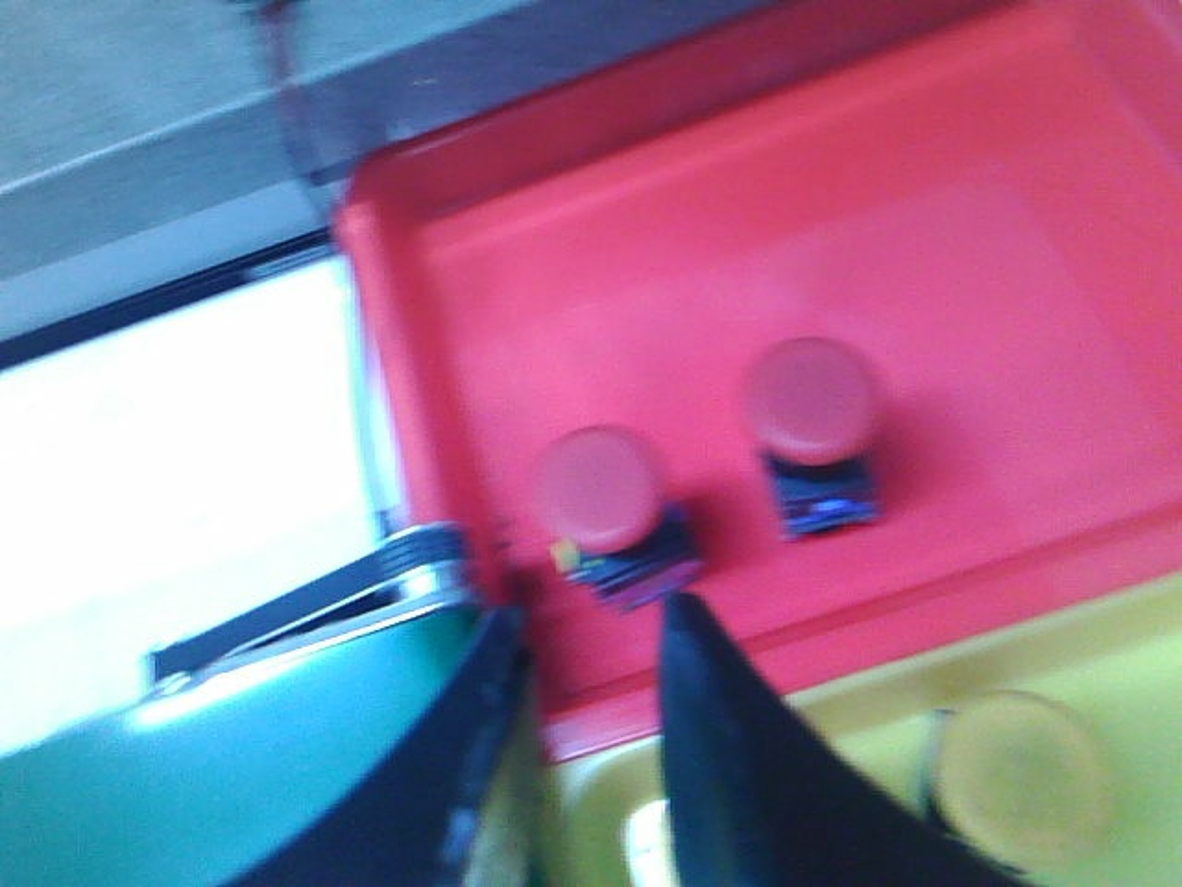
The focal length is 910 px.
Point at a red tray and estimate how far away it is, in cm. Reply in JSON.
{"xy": [953, 202], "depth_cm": 35.2}
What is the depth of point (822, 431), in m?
0.244
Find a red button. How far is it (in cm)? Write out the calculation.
Location: (601, 498)
Endpoints: (536, 490), (662, 490)
Apparent span = 662 - 536 = 126 px
Physical span ~ 3.5 cm
Distance from the camera = focal length * physical span / apparent span = 910 * 3.5 / 126 = 25.3 cm
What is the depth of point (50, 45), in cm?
34.9
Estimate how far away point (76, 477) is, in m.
0.385
